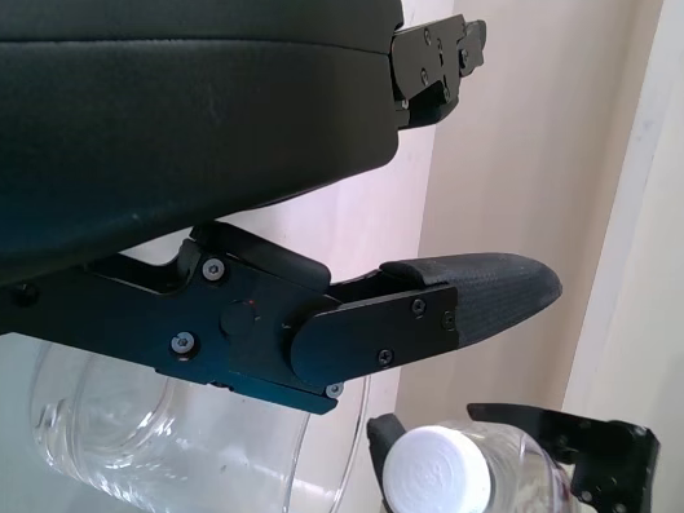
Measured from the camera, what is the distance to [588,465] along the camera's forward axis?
0.654ft

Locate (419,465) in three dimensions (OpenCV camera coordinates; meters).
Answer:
(0.024, 0.064, 0.153)

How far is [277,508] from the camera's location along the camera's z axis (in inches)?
5.35

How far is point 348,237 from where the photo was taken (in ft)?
1.167

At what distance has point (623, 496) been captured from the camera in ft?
0.610

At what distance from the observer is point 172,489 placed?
0.499 ft

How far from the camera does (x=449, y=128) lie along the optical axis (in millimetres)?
564

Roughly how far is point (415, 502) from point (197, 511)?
6.5 centimetres

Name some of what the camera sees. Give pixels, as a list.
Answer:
- capped bottle [489, 503]
- cup [173, 456]

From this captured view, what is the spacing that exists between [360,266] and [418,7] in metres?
0.205

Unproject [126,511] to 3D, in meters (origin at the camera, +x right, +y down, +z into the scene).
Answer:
(-0.080, 0.094, 0.186)

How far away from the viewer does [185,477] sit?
0.152 meters

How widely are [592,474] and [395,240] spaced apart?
11.86 inches

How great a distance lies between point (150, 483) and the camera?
0.156 meters
